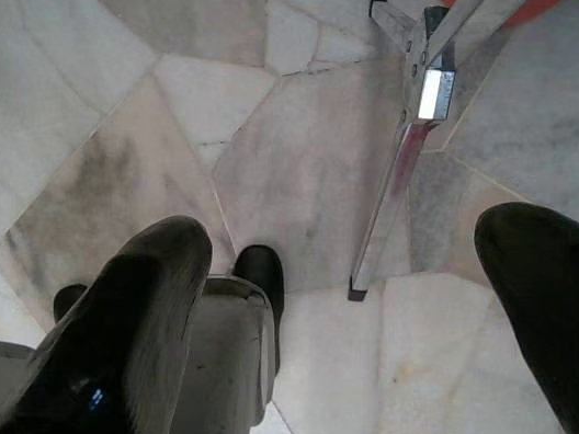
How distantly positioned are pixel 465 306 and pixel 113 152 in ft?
1.828

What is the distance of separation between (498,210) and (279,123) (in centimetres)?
56.6

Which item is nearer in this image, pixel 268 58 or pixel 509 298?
pixel 509 298

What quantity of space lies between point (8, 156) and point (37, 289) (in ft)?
0.685

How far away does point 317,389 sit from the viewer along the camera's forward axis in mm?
641

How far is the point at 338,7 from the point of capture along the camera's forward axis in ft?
2.106

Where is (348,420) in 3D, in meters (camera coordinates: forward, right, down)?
(0.640, 0.083, 0.290)

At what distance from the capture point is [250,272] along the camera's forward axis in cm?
60.5

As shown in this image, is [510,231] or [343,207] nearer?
[510,231]

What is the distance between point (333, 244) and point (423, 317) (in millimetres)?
163

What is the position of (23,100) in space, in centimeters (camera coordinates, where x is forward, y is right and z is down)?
(65.6, -40.7, -17.9)

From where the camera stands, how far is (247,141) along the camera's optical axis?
64.5cm

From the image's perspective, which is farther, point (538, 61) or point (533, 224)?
point (538, 61)

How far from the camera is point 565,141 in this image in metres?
0.639

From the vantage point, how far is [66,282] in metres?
0.648

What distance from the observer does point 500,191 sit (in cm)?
63.8

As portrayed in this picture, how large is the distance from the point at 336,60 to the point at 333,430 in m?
0.532

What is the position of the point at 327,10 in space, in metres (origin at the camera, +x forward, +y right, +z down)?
(0.642, 0.055, -0.303)

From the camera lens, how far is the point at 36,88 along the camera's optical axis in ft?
2.152

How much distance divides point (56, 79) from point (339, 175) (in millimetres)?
453

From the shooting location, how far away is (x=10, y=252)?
0.652m
